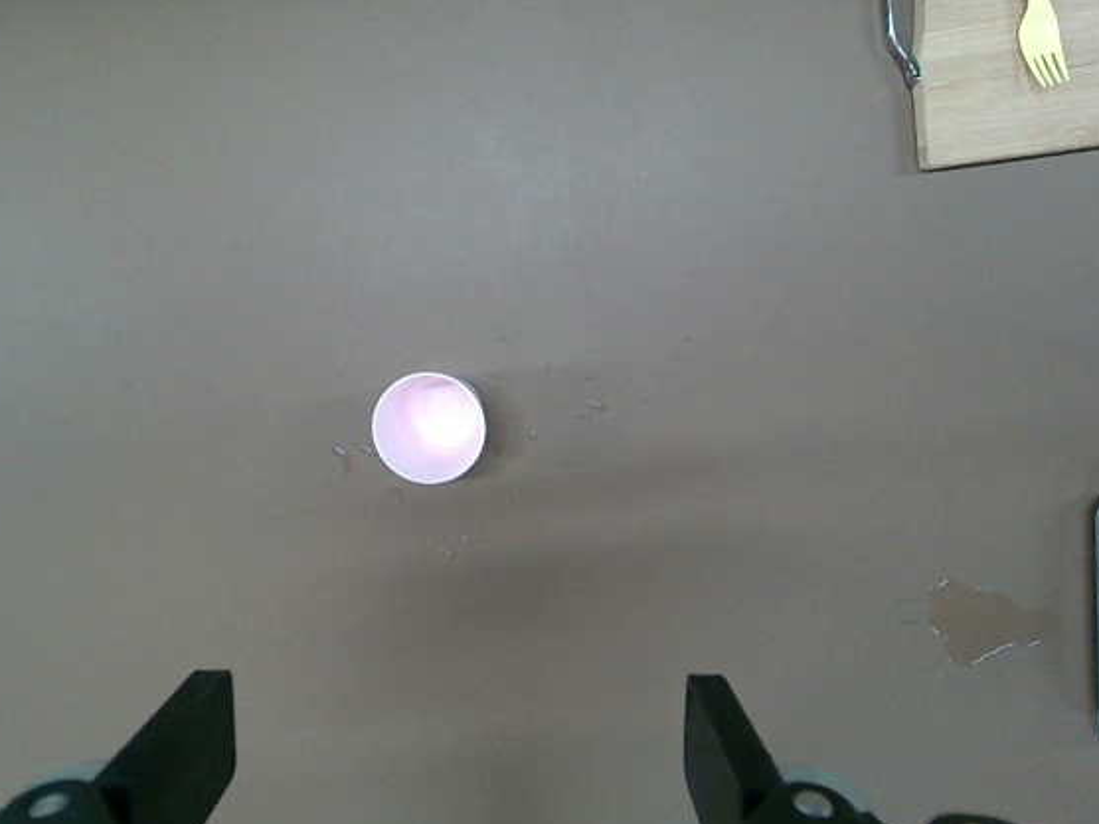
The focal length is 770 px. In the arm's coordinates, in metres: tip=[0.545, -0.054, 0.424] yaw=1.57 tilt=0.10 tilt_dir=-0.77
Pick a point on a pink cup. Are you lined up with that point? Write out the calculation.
Pink cup: pixel (429, 417)
Going straight down, the gripper lands at: (537, 393)
Error right in the picture: about -0.080 m
Error up in the picture: about -0.015 m
Picture right, in the arm's axes = (cos(yaw), sin(yaw)) = (cos(1.57), sin(1.57)) = (0.001, 1.000)
Picture up, in the arm's axes = (-sin(yaw), cos(yaw)) = (-1.000, 0.001)
Move = error right * picture right + error up * picture up = -0.080 * (0.001, 1.000) + (-0.015) * (-1.000, 0.001) = (0.015, -0.080) m
New position = tip + move = (0.545, -0.054) + (0.015, -0.080) = (0.560, -0.134) m
Length of the move = sqrt(0.015^2 + (-0.080)^2) = 0.081 m
Lined up (within 0.02 m)? 0.081 >= 0.02, so no
